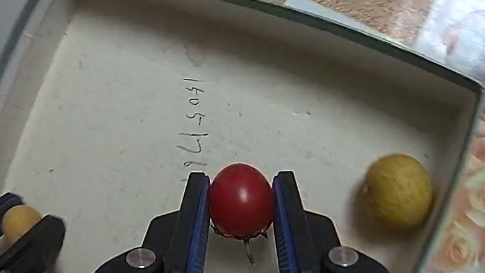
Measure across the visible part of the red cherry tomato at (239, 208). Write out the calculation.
Physical size ~ 2.4 cm
Opposite edges: (226, 238), (257, 169)
Apparent size = sqrt((257 - 226)**2 + (238 - 169)**2) = 76 px
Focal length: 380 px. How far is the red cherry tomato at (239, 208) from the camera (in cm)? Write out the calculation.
Distance = focal length * physical size / apparent size = 380 * 2.4 / 76 = 12.0 cm
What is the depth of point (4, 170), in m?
0.195
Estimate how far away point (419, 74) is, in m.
0.121
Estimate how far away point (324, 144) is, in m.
0.148
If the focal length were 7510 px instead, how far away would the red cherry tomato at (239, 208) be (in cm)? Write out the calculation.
Distance = focal length * physical size / apparent size = 7510 * 2.4 / 76 = 237.2 cm
